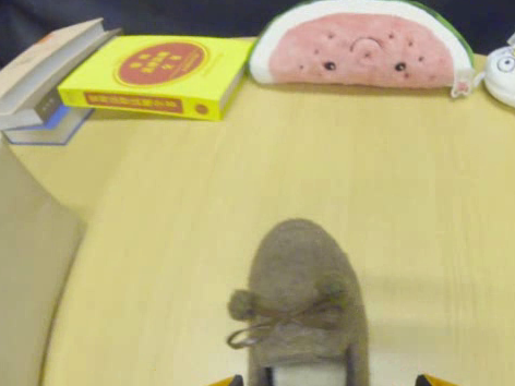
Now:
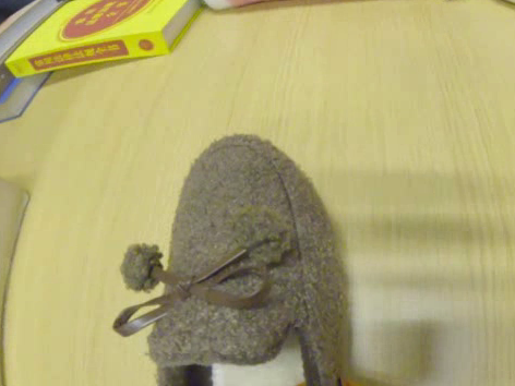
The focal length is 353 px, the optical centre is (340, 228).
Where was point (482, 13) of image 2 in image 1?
[478, 113]
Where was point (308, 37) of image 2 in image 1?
[339, 128]
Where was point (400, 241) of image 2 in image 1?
[402, 301]
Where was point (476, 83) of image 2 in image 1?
[465, 183]
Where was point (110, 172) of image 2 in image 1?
[173, 222]
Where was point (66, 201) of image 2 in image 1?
[126, 239]
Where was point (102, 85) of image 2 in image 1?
[153, 135]
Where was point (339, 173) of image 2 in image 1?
[362, 250]
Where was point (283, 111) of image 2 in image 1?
[320, 195]
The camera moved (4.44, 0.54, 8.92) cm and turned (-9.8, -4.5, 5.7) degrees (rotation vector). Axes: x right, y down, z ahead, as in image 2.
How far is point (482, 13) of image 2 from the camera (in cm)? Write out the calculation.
Same point in image 1: (478, 113)
Lens distortion: too large to triangulate
Depth by eye: about 31.0 cm
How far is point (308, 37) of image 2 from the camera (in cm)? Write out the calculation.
Same point in image 1: (339, 128)
Lens distortion: too large to triangulate
Depth by eye: about 29.8 cm
